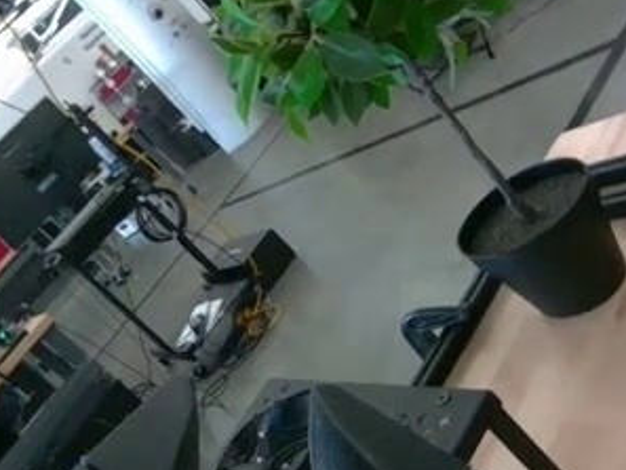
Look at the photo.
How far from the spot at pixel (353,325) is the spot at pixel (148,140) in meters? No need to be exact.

2.6m.

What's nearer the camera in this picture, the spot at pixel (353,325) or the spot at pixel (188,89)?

The spot at pixel (353,325).

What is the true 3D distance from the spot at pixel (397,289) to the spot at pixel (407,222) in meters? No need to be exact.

0.5m.

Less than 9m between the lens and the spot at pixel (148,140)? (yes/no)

Yes.

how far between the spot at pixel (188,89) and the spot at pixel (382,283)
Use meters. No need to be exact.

2.6m.

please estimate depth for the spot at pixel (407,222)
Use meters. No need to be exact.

3.2m.

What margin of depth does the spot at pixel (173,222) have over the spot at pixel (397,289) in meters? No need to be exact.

0.7m.

